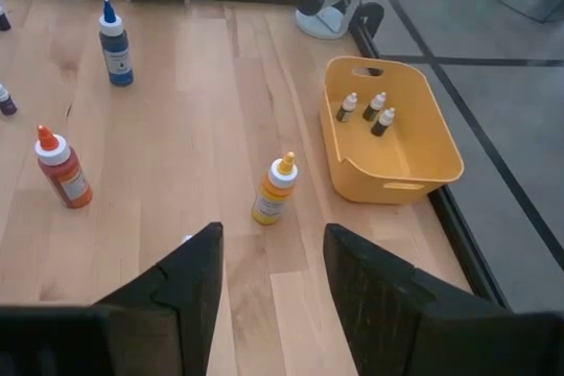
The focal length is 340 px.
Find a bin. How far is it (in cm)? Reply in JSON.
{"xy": [391, 137], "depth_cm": 50.7}
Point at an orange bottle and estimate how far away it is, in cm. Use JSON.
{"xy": [274, 193], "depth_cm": 34.8}
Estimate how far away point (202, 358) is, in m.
0.080
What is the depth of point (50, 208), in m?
0.380
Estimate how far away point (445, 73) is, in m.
2.063
